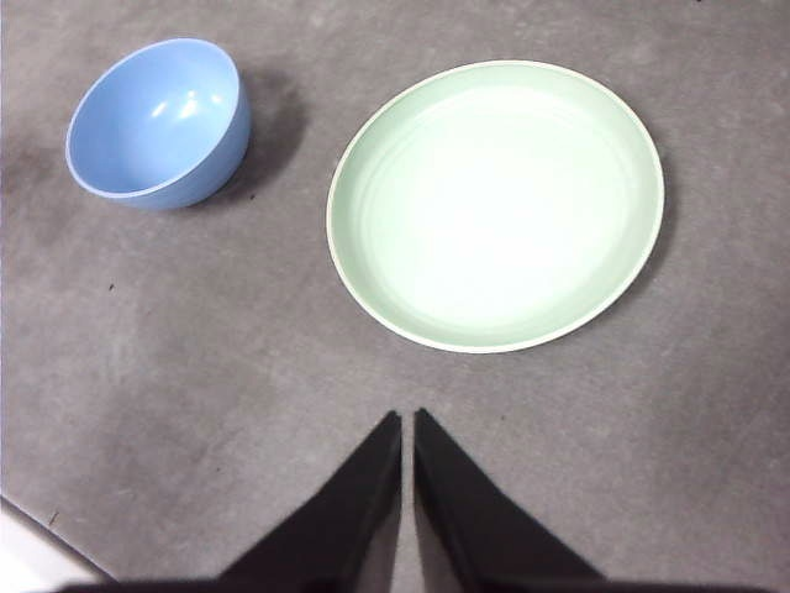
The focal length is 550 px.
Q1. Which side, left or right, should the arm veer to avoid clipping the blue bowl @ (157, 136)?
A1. Right.

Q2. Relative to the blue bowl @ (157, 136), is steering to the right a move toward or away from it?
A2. Away from.

